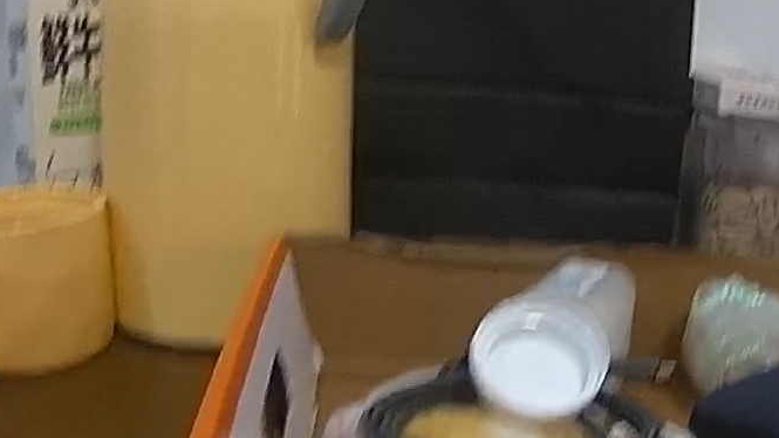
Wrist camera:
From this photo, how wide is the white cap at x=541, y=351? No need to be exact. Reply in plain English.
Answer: Just about 44 mm.
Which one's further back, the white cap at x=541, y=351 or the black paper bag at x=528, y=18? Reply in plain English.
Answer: It would be the black paper bag.
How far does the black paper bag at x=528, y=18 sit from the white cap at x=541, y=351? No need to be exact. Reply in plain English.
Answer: They're about 343 mm apart.
